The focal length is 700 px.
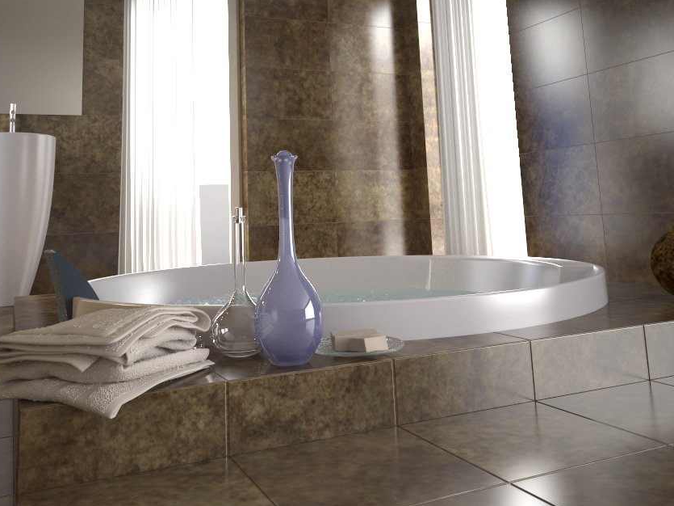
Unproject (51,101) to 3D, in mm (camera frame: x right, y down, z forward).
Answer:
(-1720, -892, 4079)

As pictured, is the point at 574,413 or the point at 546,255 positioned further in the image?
the point at 546,255

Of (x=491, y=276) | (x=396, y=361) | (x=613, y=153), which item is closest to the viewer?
(x=396, y=361)

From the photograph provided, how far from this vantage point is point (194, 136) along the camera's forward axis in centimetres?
442

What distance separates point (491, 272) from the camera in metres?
2.90

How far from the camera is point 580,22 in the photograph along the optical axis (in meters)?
3.50

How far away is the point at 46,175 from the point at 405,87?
2.62 m

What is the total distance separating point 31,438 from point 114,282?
5.13 ft

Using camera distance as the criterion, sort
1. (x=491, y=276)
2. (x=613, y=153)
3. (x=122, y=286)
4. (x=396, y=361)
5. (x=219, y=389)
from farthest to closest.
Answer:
(x=613, y=153) → (x=491, y=276) → (x=122, y=286) → (x=396, y=361) → (x=219, y=389)

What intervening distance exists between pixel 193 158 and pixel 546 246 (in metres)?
2.19

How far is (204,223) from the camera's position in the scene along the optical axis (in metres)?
7.13

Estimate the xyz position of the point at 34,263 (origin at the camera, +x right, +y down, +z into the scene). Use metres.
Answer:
(-1.62, 0.05, 3.82)

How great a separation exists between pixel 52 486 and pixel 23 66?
3.47m

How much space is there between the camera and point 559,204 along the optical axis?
3.81 metres

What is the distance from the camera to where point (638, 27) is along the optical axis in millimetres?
3185

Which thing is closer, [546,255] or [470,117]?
[546,255]

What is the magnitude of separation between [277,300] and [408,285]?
6.14 ft

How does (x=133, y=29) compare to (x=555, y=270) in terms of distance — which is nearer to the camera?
(x=555, y=270)

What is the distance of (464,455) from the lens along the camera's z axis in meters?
1.27

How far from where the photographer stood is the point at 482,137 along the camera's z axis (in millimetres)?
4311

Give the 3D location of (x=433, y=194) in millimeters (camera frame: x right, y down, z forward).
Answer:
(688, -414, 4995)

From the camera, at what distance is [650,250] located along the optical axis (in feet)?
10.9

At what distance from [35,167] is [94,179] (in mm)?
533
